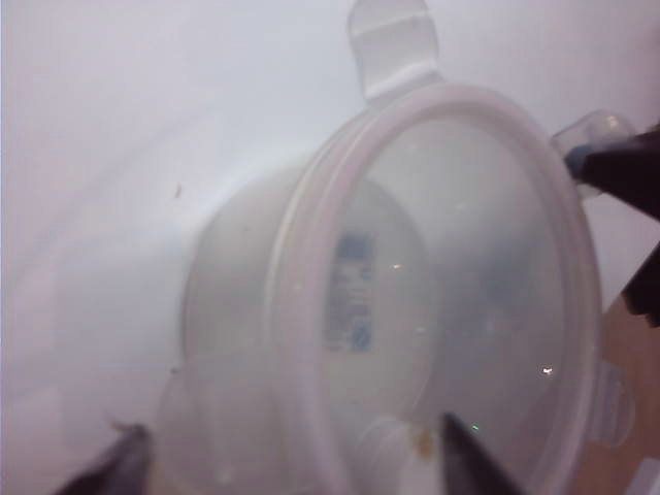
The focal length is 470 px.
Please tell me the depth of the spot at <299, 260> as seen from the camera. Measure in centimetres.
The camera is 11.2 centimetres from the spot at <299, 260>.
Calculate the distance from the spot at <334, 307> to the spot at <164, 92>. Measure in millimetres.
Roughly 109 millimetres in a straight line.
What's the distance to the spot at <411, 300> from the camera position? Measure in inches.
Its depth is about 9.4 inches.
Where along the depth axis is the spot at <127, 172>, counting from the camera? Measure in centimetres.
15.4 centimetres or so.
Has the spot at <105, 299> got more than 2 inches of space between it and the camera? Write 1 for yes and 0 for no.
1
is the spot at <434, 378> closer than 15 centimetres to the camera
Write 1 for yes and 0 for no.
0
